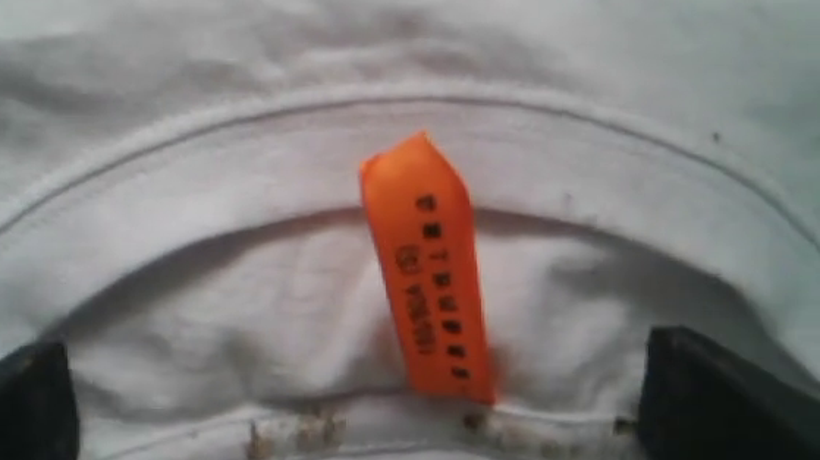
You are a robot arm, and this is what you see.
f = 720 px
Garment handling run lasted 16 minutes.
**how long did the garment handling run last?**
16 minutes

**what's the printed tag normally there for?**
Showing the garment's size

**How far am I from the collar located at [323, 434], measured at the fingertips, in mm? A rough figure will do. Reply in plain English.**
Around 12 millimetres to the collar located at [323, 434].

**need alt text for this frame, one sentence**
An orange printed tag lies against pale fabric between two dark gripper fingers.

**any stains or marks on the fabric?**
Yes, there are brownish marks along the seam near the bottom.

**How far apart are the fingertips and the orange neck tag located at [432, 274], in mm? A rough figure will do. Reply in plain English.**
About 28 millimetres straight-line.

